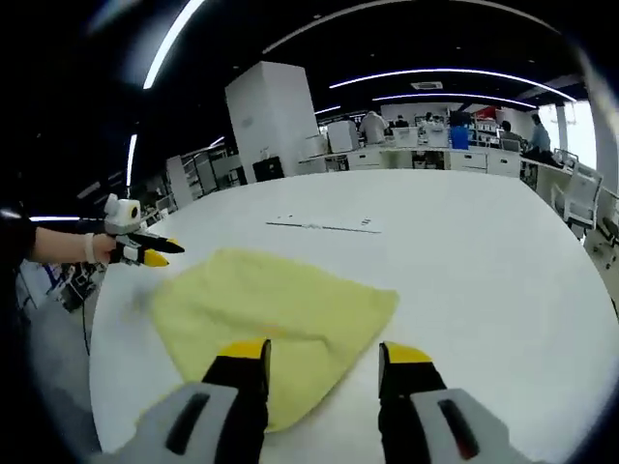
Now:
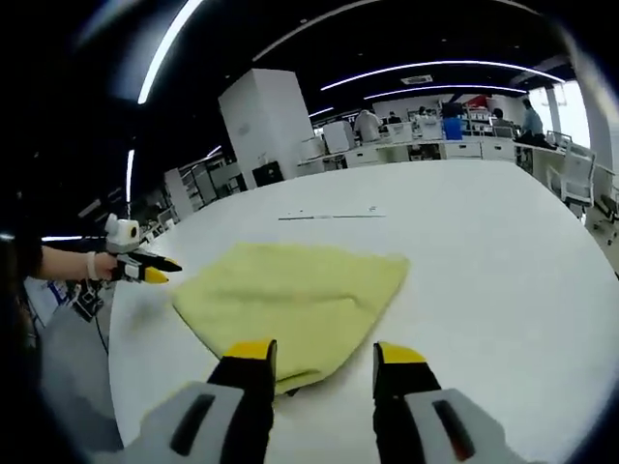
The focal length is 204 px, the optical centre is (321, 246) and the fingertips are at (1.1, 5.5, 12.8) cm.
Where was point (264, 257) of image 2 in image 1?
[245, 270]
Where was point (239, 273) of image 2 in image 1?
[217, 285]
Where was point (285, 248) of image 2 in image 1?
[268, 262]
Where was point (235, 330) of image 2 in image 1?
[209, 353]
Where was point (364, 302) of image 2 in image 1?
[340, 342]
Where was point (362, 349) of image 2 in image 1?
[332, 394]
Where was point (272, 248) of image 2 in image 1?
[254, 260]
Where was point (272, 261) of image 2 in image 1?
[251, 275]
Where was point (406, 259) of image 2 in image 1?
[394, 292]
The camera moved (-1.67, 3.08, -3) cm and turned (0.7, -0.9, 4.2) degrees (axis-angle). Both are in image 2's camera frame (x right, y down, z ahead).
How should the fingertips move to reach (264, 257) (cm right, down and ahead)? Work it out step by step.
Match in image 1: (245, 270)
Lens distortion: small
Corrected for the turn = (245, 270) rotated by (-0.7, 0.9, -4.2) degrees = (251, 278)
Disparity in y = 278 - 257 = 21 px
Pixels from centre = 278 - 246 = 32 px
Depth = (focal length · move down - pixels from centre · move ahead) / disparity = (204 · 3.08 - 32 · (-3)) / 21 = (628.32 - (-96)) / 21 = 724.32 / 21 = 34.5 cm
Right of the camera ≈ -9.9 cm
Down from the camera ≈ 2.0 cm
From the fingertips = (right, down, depth) - fingertips = (-9.9, 2.0, 34.5) - (1.1, 5.5, 12.8) = (-11.0, -3.5, 21.7) cm
Is that point where the fingertips would close? no
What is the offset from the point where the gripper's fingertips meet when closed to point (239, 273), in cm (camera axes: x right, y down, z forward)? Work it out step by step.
Match in image 1: (217, 285)
Lens distortion: too large to triangulate
Depth ≈ 31.8 cm
Right of the camera ≈ -13.7 cm
Down from the camera ≈ 4.5 cm
From the fingertips = (right, down, depth) - fingertips = (-13.7, 4.5, 31.8) - (1.1, 5.5, 12.8) = (-14.8, -1.0, 19.0) cm
Is that point where the fingertips would close? no
